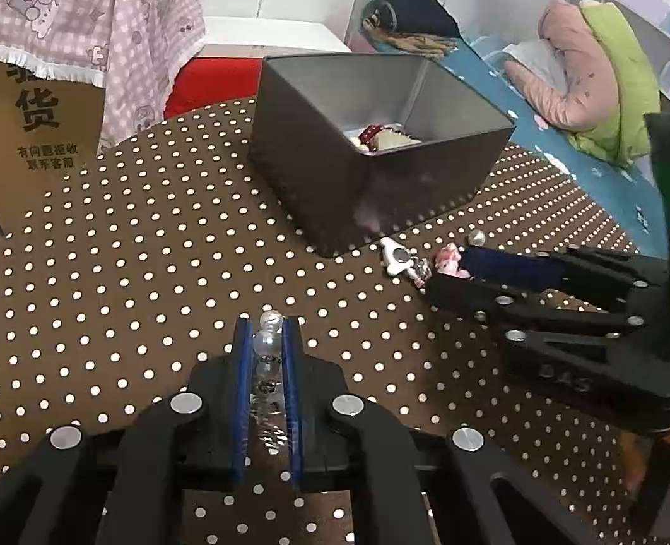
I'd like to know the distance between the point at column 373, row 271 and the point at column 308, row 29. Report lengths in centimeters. 137.9 cm.
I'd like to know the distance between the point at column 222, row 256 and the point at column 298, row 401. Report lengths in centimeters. 12.0 cm.
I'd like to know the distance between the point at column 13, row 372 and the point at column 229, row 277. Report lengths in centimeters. 11.3 cm.
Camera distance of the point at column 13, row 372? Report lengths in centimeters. 11.9 cm.
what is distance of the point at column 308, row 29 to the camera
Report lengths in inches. 49.3 in.
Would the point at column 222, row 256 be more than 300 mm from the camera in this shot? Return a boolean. False
